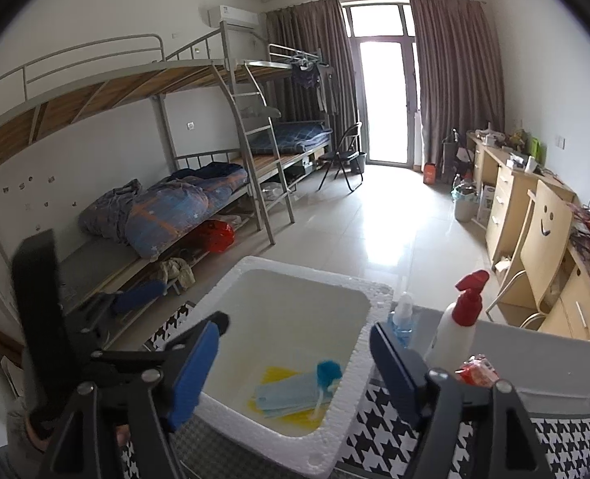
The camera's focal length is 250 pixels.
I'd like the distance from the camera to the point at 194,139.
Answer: Around 2.49 metres.
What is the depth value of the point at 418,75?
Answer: Around 2.53 metres.
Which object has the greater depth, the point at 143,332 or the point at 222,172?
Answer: The point at 222,172.
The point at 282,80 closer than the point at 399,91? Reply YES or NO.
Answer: NO.
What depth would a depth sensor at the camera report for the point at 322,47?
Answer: Around 2.77 metres.
